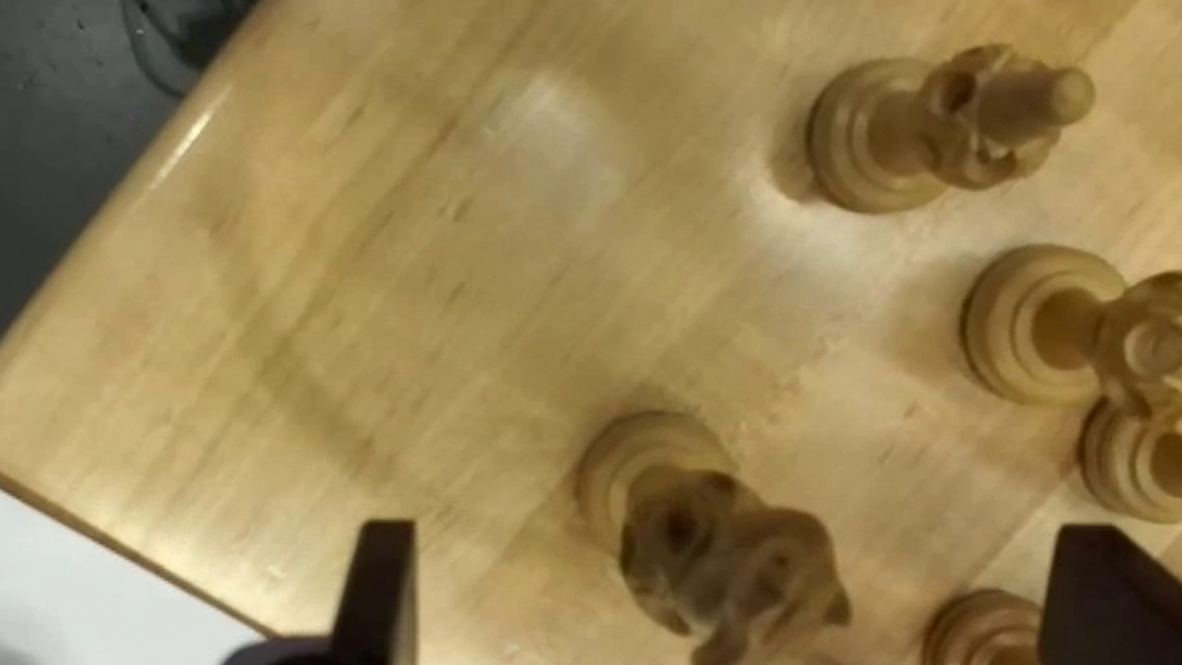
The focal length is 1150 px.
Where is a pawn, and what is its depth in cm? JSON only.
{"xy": [922, 129], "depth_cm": 17.6}
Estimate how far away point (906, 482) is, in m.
0.228
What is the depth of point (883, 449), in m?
0.227
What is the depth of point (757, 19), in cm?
21.2
